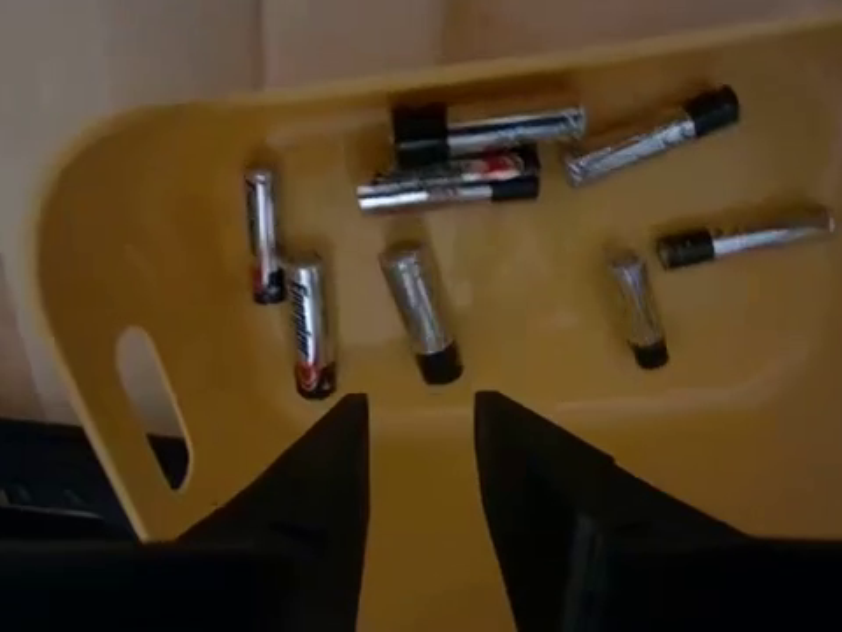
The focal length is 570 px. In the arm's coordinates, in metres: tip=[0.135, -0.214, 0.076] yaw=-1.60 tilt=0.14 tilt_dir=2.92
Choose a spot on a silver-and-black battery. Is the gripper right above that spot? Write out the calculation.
Silver-and-black battery: pixel (406, 265)
Going straight down, the gripper lands at: (401, 273)
Gap right in the picture ≈ 0.002 m
Gap up in the picture ≈ 0.002 m
Picture right, in the arm's axes = (cos(yaw), sin(yaw)) = (cos(-1.60), sin(-1.60)) = (-0.029, -1.000)
Picture up, in the arm's axes = (-sin(yaw), cos(yaw)) = (1.000, -0.029)
Move = gap right × picture right + gap up × picture up = 0.002 × (-0.029, -1.000) + 0.002 × (1.000, -0.029) = (0.002, -0.002) m
Goal = tip + move = (0.135, -0.214) + (0.002, -0.002) = (0.137, -0.216) m
Distance to move = √(0.002² + (-0.002)²) = 0.003 m
Lined up (within 0.02 m)? 0.003 < 0.02, so yes
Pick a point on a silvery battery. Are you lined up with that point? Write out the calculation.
Silvery battery: pixel (265, 271)
Going straight down, the gripper lands at: (401, 273)
Gap right in the picture ≈ -0.041 m
Gap up in the picture ≈ 0.000 m
Picture right, in the arm's axes = (cos(yaw), sin(yaw)) = (cos(-1.60), sin(-1.60)) = (-0.029, -1.000)
Picture up, in the arm's axes = (-sin(yaw), cos(yaw)) = (1.000, -0.029)
Move = gap right × picture right + gap up × picture up = -0.041 × (-0.029, -1.000) + 0.000 × (1.000, -0.029) = (0.001, 0.041) m
Goal = tip + move = (0.135, -0.214) + (0.001, 0.041) = (0.136, -0.173) m
Distance to move = √(0.001² + 0.041²) = 0.041 m
Lined up (within 0.02 m)? 0.041 ≥ 0.02, so no
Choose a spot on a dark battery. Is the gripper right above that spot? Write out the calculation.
Dark battery: pixel (434, 139)
Going straight down, the gripper lands at: (401, 273)
Gap right in the picture ≈ 0.007 m
Gap up in the picture ≈ 0.041 m
Picture right, in the arm's axes = (cos(yaw), sin(yaw)) = (cos(-1.60), sin(-1.60)) = (-0.029, -1.000)
Picture up, in the arm's axes = (-sin(yaw), cos(yaw)) = (1.000, -0.029)
Move = gap right × picture right + gap up × picture up = 0.007 × (-0.029, -1.000) + 0.041 × (1.000, -0.029) = (0.041, -0.008) m
Goal = tip + move = (0.135, -0.214) + (0.041, -0.008) = (0.176, -0.222) m
Distance to move = √(0.041² + (-0.008)²) = 0.042 m
Lined up (within 0.02 m)? 0.042 ≥ 0.02, so no
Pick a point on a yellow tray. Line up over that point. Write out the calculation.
Yellow tray: pixel (769, 429)
Going straight down, the gripper lands at: (401, 273)
Gap right in the picture ≈ 0.119 m
Gap up in the picture ≈ -0.048 m
Picture right, in the arm's axes = (cos(yaw), sin(yaw)) = (cos(-1.60), sin(-1.60)) = (-0.029, -1.000)
Picture up, in the arm's axes = (-sin(yaw), cos(yaw)) = (1.000, -0.029)
Move = gap right × picture right + gap up × picture up = 0.119 × (-0.029, -1.000) + (-0.048) × (1.000, -0.029) = (-0.051, -0.118) m
Goal = tip + move = (0.135, -0.214) + (-0.051, -0.118) = (0.084, -0.332) m
Distance to move = √((-0.051)² + (-0.118)²) = 0.129 m
Already lined up (within 0.02 m)? 0.129 ≥ 0.02, so no
